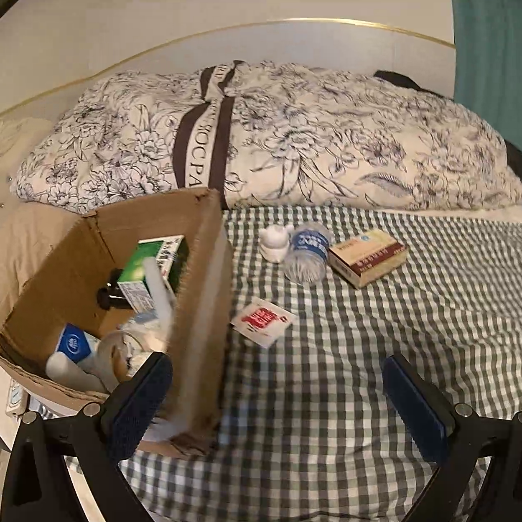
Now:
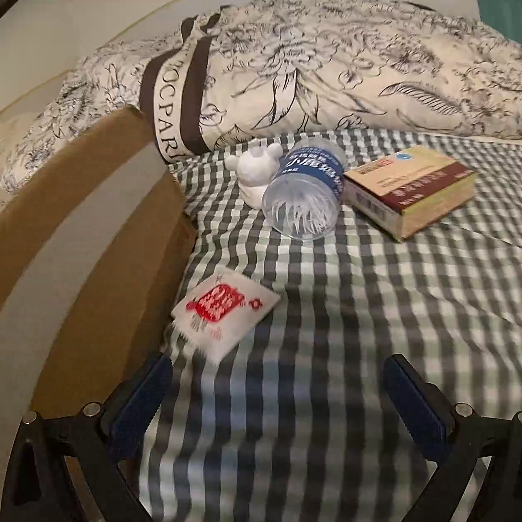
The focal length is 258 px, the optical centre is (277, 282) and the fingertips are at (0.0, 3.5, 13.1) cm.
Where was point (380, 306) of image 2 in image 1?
[347, 321]
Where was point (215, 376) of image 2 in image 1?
[267, 355]
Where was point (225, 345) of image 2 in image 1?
[270, 339]
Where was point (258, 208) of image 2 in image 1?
[273, 262]
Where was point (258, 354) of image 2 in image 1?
[289, 343]
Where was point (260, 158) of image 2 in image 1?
[280, 233]
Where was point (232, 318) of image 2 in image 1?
[272, 325]
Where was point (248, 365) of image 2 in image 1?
[285, 348]
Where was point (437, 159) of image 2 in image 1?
[385, 240]
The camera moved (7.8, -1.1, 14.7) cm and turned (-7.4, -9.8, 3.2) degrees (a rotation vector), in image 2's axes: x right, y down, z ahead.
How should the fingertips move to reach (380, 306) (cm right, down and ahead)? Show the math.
Same point in image 1: (347, 321)
Lens distortion: too large to triangulate
Depth: about 14.9 cm
Right of the camera: about 6.3 cm
Down from the camera: about 1.5 cm
Offset = (right, down, depth) - fingertips = (6.3, 1.5, 14.9) - (0.0, 3.5, 13.1) = (6.3, -2.0, 1.8) cm
Between the fingers? no
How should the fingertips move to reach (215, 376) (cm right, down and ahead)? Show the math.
Same point in image 1: (267, 355)
Lens distortion: small
Without the rotation = (267, 355) rotated by (7.4, 9.8, -3.2) degrees = (314, 320)
Shift in x = 314 - 215 = 99 px
Pixels from centre = 314 - 277 = 37 px
Depth = (focal length * move right - pixels from centre * move ahead) / shift = (258 * 7.8 - 37 * 14.7) / 99 = (2012.4 - 543.9) / 99 = 1468.5 / 99 = 14.8 cm
Right of the camera: about -3.8 cm
Down from the camera: about 5.8 cm
Offset = (right, down, depth) - fingertips = (-3.8, 5.8, 14.8) - (0.0, 3.5, 13.1) = (-3.8, 2.3, 1.7) cm
Between the fingers? no
